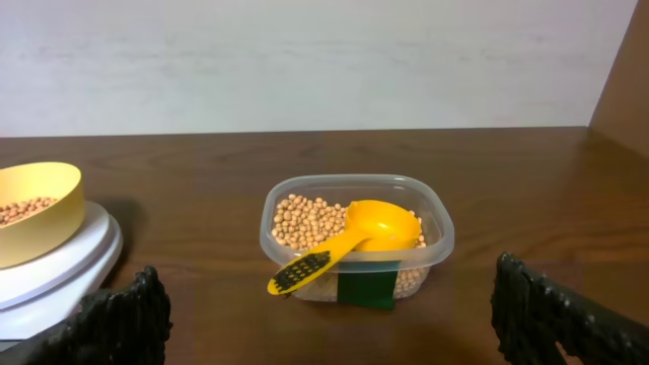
Please tell me the depth of the plain white wall at pixel (305,61) as seen from the camera. Answer in cm. Just the number.
Answer: 55.5
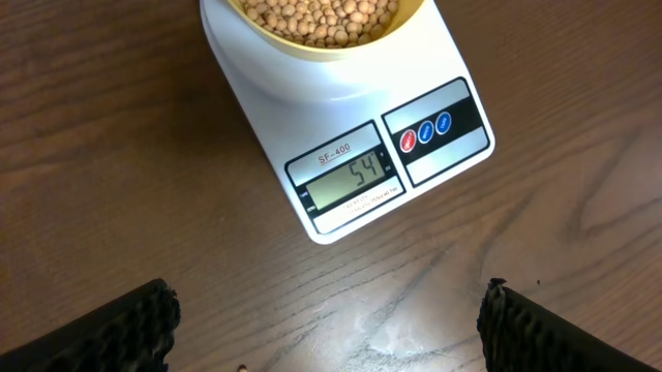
Please tell me the depth of the scale at pixel (434,171) as seen from the camera. Answer in cm. Just the number.
Answer: 23.7
